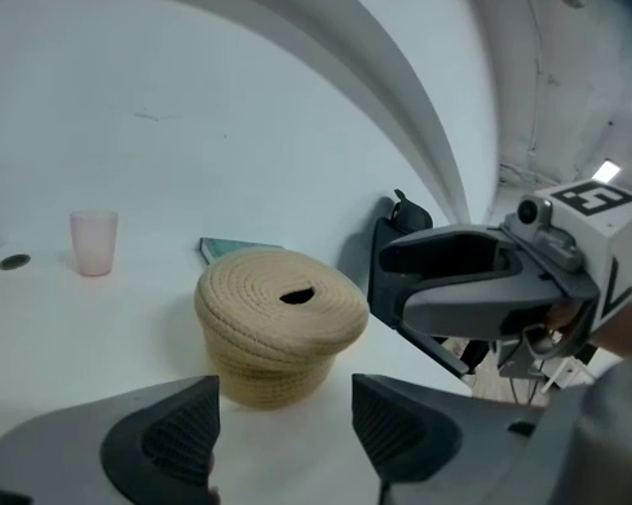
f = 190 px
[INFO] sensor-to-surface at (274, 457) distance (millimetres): 105
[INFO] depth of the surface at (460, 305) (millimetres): 87
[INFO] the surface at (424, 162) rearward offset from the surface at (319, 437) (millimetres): 946
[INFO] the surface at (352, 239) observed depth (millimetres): 868
